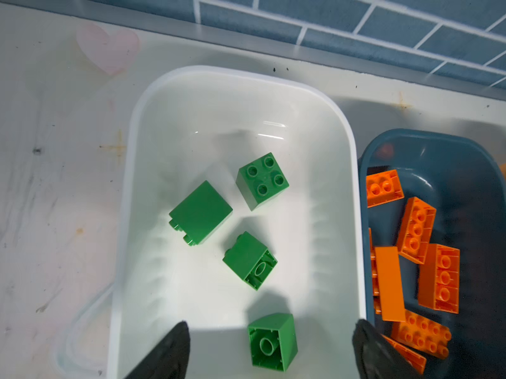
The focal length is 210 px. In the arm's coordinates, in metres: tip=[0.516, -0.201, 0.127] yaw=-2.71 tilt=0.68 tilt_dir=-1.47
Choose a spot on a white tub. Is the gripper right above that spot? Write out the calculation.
White tub: at (303, 131)
Where the gripper would land: (238, 285)
Offset right in the image ≈ 0.055 m
Offset up in the image ≈ 0.134 m
Image right, in the arm's axes = (cos(yaw), sin(yaw)) = (cos(-2.71), sin(-2.71)) = (-0.908, -0.418)
Image up, in the arm's axes = (-sin(yaw), cos(yaw)) = (0.418, -0.908)
Move = offset right × image right + offset up × image up = 0.055 × (-0.908, -0.418) + 0.134 × (0.418, -0.908) = (0.006, -0.145) m
New position = tip + move = (0.516, -0.201) + (0.006, -0.145) = (0.522, -0.346) m
Distance to move = √(0.006² + (-0.145)²) = 0.145 m
Lined up (within 0.02 m)? 0.145 ≥ 0.02, so no
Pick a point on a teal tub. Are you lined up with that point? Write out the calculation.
Teal tub: at (467, 183)
Where the gripper would land: (238, 285)
Offset right in the image ≈ 0.236 m
Offset up in the image ≈ 0.093 m
Image right, in the arm's axes = (cos(yaw), sin(yaw)) = (cos(-2.71), sin(-2.71)) = (-0.908, -0.418)
Image up, in the arm's axes = (-sin(yaw), cos(yaw)) = (0.418, -0.908)
Move = offset right × image right + offset up × image up = 0.236 × (-0.908, -0.418) + 0.093 × (0.418, -0.908) = (-0.175, -0.183) m
New position = tip + move = (0.516, -0.201) + (-0.175, -0.183) = (0.341, -0.384) m
Distance to move = √((-0.175)² + (-0.183)²) = 0.253 m
Lined up (within 0.02 m)? 0.253 ≥ 0.02, so no
